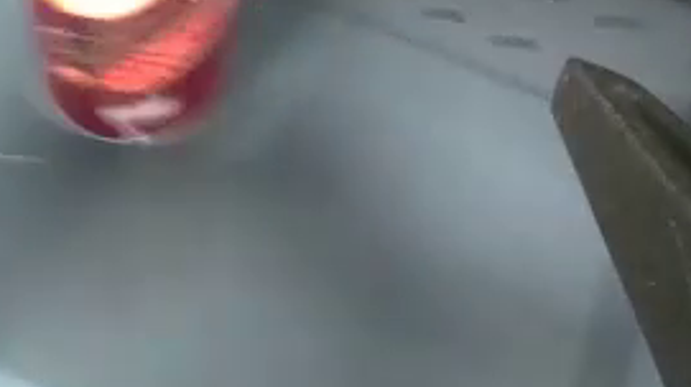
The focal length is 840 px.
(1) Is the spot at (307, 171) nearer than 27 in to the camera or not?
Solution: yes
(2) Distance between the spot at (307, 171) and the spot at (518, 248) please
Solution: 2.9 in
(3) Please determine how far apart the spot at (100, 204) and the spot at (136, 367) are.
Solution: 2.3 in
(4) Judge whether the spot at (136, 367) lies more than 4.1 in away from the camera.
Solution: yes
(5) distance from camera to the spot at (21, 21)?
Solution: 12.1 in
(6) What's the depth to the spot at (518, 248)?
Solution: 11.6 in
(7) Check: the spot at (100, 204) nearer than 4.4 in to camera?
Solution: no
